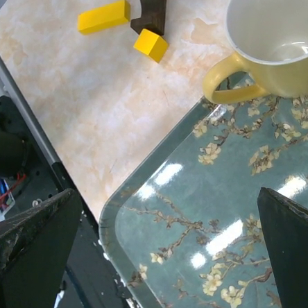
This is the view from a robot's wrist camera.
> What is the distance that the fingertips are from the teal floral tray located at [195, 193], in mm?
roughly 166 mm
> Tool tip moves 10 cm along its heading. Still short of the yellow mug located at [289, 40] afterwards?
yep
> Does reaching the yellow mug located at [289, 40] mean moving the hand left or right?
right
